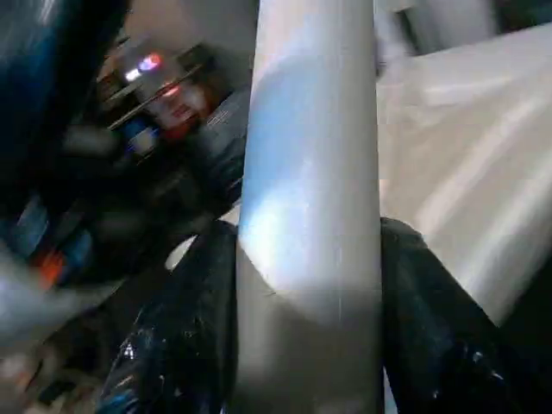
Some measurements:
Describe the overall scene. A pale, smooth, upright shape runs through the middle of the view, with shiny black material on both sides of its lower part. On the right is a glossy cream-coloured sheet or surface, and on the left is a dark, blurry clutter with spots of red, orange and blue.
Identify whichever of the point at column 311, row 370 and the point at column 299, row 79 lies farther from the camera. point at column 299, row 79
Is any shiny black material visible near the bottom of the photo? Yes, there is shiny black material that looks like plastic near the bottom.
What distance separates the point at column 328, row 178 from the camera? Answer in cm. Leave out the unit. 8.3
